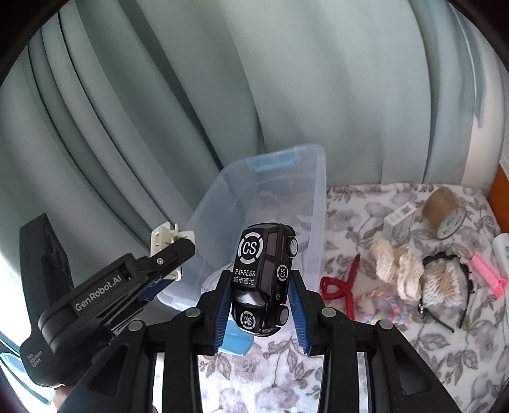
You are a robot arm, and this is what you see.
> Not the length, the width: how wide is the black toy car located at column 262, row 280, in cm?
About 3.3 centimetres across.
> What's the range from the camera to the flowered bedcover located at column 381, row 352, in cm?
Roughly 4.8 centimetres.
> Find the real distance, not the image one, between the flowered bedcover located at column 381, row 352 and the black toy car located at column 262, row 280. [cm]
Around 7.0 centimetres, point to point.
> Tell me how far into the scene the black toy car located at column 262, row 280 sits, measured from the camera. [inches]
Roughly 4.0 inches from the viewpoint.
